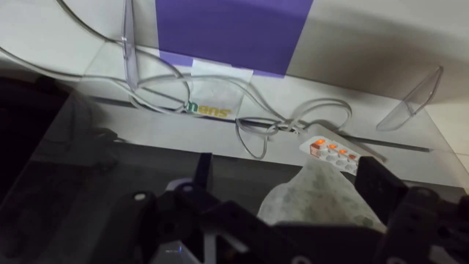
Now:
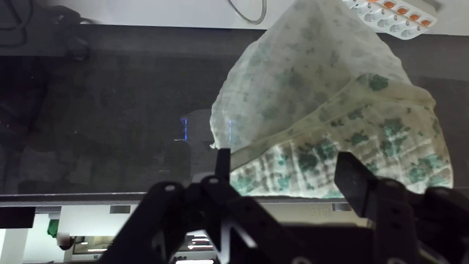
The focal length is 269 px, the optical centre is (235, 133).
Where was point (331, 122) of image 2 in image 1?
hidden
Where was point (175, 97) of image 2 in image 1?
hidden
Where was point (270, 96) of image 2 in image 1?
hidden
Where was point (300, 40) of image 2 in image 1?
[313, 189]
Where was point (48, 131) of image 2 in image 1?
[64, 233]
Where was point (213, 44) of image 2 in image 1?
[219, 168]
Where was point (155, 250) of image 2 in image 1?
on the gripper
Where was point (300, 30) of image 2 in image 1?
[312, 182]
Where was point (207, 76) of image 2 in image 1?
[213, 194]
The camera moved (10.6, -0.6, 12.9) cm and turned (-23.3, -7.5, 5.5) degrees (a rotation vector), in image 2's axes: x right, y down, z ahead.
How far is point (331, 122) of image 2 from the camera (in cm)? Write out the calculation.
Same point in image 1: hidden, so can't triangulate
Depth ≈ 19.1 cm
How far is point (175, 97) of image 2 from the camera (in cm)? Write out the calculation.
Same point in image 1: hidden, so can't triangulate
Depth ≈ 60.9 cm
